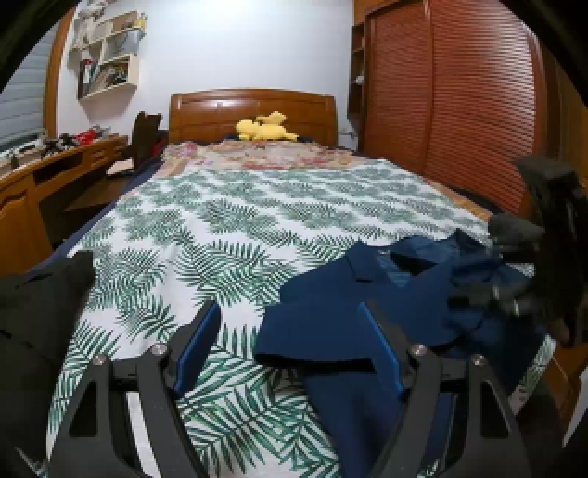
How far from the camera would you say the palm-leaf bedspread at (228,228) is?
453mm
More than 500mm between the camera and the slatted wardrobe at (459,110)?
Yes
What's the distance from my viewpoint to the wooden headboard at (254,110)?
1603mm
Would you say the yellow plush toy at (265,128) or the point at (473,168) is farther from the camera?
The yellow plush toy at (265,128)
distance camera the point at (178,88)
1396mm
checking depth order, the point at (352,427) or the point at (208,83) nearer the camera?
The point at (352,427)
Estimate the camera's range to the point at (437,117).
905mm
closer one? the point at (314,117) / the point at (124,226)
The point at (124,226)
